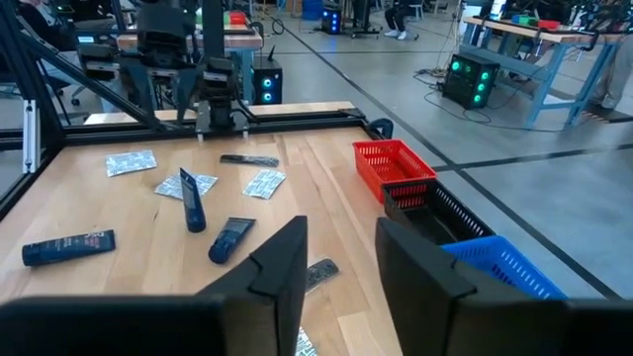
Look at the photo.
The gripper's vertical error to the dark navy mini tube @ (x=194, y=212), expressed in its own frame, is 16.7 centimeters down.
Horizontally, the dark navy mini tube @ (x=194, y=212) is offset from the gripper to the left.
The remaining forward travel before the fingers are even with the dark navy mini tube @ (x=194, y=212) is 34.0 centimeters.
